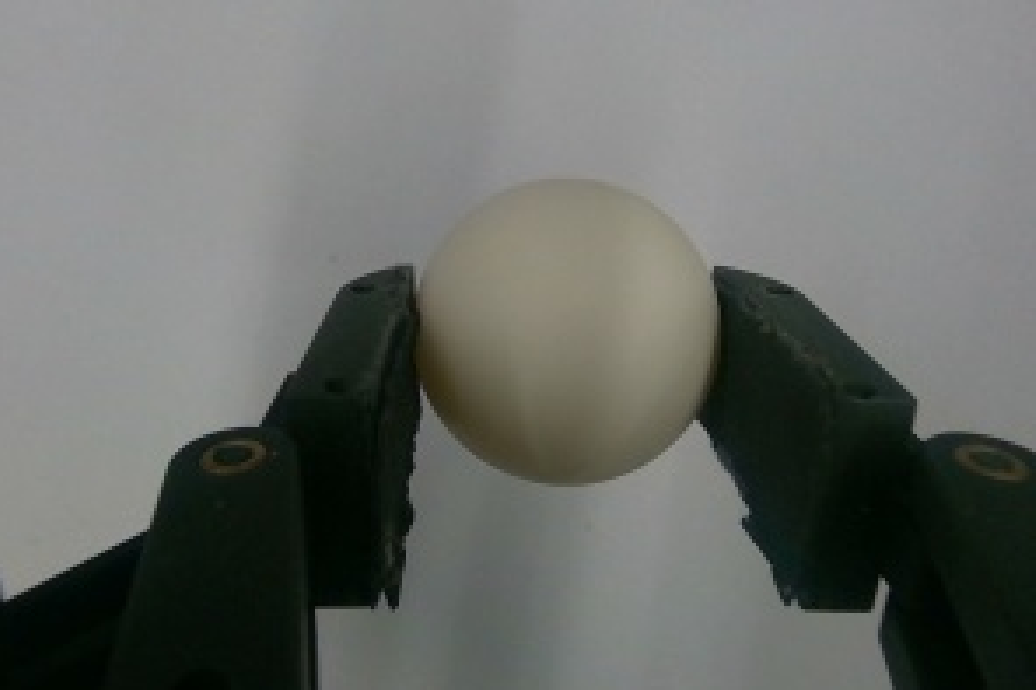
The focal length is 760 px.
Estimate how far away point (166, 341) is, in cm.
24.0
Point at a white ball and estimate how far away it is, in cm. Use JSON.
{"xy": [565, 288], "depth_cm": 7.9}
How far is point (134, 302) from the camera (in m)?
0.24
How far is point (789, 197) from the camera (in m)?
0.21
